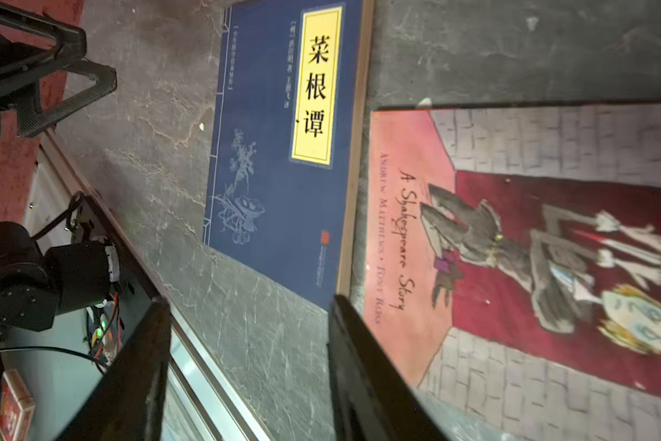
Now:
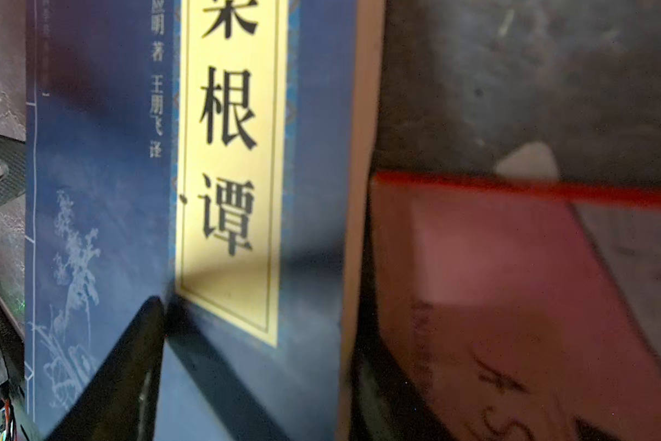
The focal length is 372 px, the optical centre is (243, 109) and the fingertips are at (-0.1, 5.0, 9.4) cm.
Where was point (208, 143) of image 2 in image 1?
[308, 99]
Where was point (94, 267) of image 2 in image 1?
[253, 158]
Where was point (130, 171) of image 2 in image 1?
[273, 115]
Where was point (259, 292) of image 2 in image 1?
[324, 148]
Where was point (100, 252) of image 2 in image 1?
[256, 151]
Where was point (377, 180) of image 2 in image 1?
[374, 110]
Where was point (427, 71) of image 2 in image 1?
[396, 75]
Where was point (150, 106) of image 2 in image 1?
[285, 88]
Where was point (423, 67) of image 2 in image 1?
[395, 74]
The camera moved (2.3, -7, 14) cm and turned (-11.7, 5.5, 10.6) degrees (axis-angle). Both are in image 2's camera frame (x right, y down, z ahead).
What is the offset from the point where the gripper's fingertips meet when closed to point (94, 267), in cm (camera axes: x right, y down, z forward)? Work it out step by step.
Match in image 1: (253, 158)
Lens distortion: small
Without the rotation = (253, 158) rotated by (11.7, -5.5, -10.6) degrees = (219, 83)
Parallax in y = 83 - 267 = -184 px
Pixels from centre = 83 - 109 = -26 px
Depth = (focal length * move down - pixels from centre * move ahead) / parallax = (372 * (-7) - (-26) * 14) / (-184) = (-2604 - (-364)) / (-184) = -2240 / (-184) = 12.2 cm
Right of the camera ≈ -4.9 cm
Down from the camera ≈ 4.9 cm
From the fingertips = (right, down, depth) - fingertips = (-4.9, 4.9, 12.2) - (-0.1, 5.0, 9.4) = (-4.8, -0.1, 2.8) cm
Between the fingers? no
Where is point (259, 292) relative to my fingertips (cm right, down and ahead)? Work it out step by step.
Match in image 1: (324, 148)
Lens distortion: small
Without the rotation = (324, 148) rotated by (11.7, -5.5, -10.6) degrees = (286, 60)
Parallax in y = 60 - 292 = -232 px
Pixels from centre = 60 - 109 = -49 px
Depth = (focal length * move down - pixels from centre * move ahead) / parallax = (372 * (-7) - (-49) * 14) / (-232) = (-2604 - (-686)) / (-232) = -1918 / (-232) = 8.3 cm
Right of the camera ≈ 0.4 cm
Down from the camera ≈ 3.8 cm
From the fingertips = (right, down, depth) - fingertips = (0.4, 3.8, 8.3) - (-0.1, 5.0, 9.4) = (0.5, -1.2, -1.1) cm
Between the fingers? maybe
